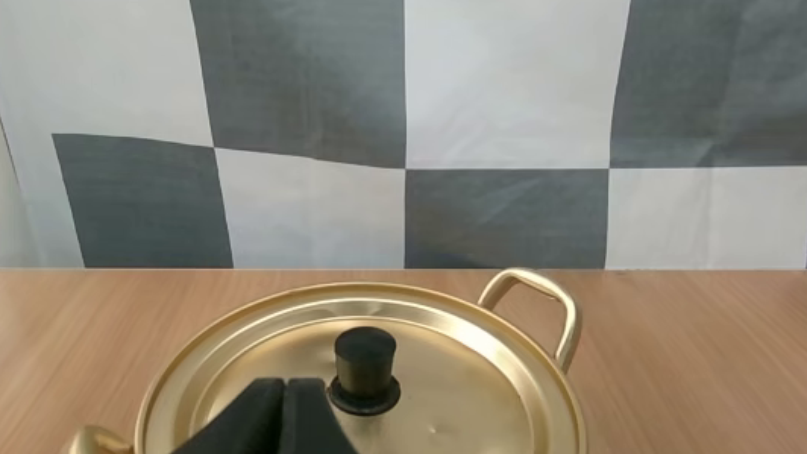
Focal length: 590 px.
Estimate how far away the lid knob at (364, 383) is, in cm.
22.1
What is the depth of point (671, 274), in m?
0.45
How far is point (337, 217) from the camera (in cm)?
47.7
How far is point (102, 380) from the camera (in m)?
0.35
